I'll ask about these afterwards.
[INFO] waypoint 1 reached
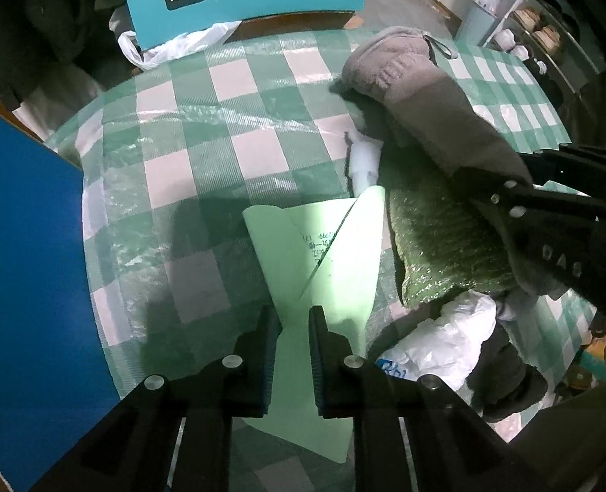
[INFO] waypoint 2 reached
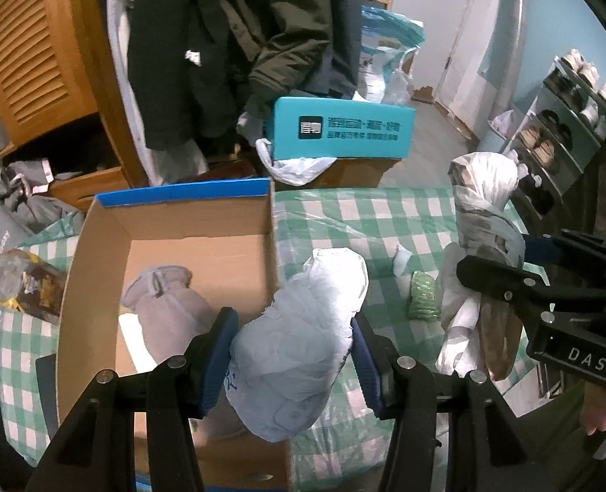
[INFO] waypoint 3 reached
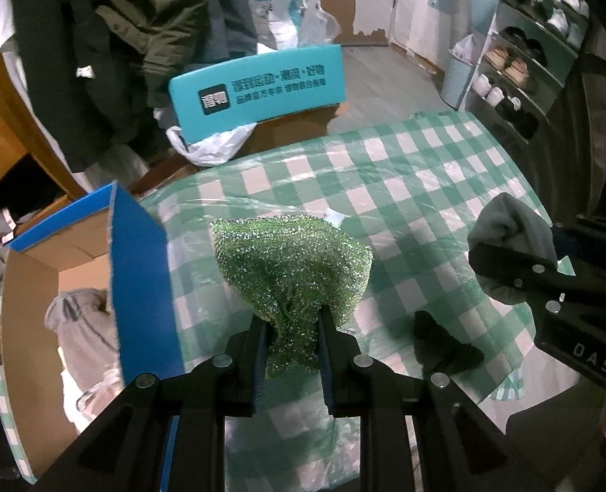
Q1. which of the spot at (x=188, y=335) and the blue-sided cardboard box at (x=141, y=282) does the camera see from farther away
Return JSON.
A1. {"estimate": "spot at (x=188, y=335)"}

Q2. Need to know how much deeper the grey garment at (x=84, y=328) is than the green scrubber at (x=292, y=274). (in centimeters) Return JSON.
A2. {"estimate_cm": 6.8}

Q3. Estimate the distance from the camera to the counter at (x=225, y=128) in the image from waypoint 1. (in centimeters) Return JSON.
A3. {"estimate_cm": 15.1}

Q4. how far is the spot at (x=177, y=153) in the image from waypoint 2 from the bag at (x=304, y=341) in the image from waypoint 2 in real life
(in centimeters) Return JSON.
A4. {"estimate_cm": 74.0}

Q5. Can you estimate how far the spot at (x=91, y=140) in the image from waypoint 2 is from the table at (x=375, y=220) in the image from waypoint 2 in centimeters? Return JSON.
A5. {"estimate_cm": 112.3}

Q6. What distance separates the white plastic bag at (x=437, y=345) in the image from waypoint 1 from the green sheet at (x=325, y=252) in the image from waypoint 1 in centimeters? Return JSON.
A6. {"estimate_cm": 8.5}

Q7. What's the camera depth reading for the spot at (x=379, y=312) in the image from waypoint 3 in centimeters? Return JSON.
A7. {"estimate_cm": 26.3}

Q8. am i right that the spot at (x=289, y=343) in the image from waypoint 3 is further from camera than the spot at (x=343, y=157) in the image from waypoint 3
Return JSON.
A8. {"estimate": false}

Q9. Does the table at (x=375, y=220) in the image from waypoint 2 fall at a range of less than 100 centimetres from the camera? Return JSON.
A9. {"estimate": true}

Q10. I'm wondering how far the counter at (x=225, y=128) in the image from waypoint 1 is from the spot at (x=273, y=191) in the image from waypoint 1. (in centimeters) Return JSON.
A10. {"estimate_cm": 5.6}

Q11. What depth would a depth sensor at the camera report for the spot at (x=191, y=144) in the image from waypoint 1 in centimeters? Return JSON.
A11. {"estimate_cm": 14.5}

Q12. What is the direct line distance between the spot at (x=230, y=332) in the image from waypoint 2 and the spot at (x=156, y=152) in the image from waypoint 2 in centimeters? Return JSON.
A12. {"estimate_cm": 66.0}

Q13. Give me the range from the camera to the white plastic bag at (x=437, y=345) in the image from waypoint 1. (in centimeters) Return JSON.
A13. {"estimate_cm": 12.1}

